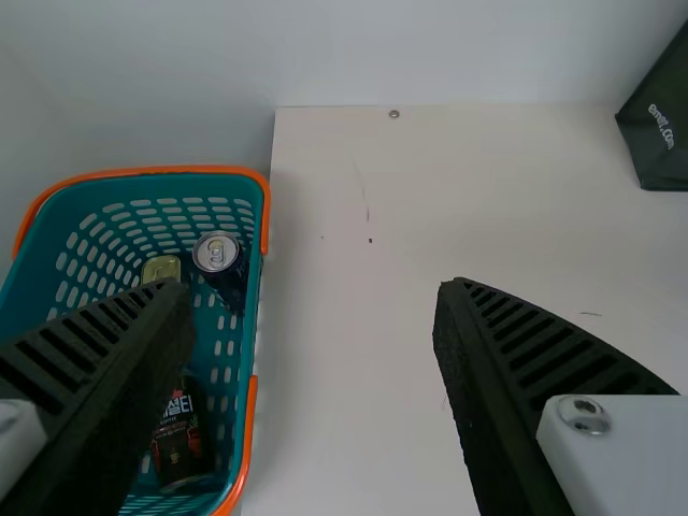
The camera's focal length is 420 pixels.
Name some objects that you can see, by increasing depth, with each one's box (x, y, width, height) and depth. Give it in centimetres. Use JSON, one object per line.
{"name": "dark blue can", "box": [192, 230, 56, 85], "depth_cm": 48.4}
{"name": "black bag", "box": [616, 23, 72, 168], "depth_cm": 50.9}
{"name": "teal plastic basket", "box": [0, 166, 269, 350], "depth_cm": 52.6}

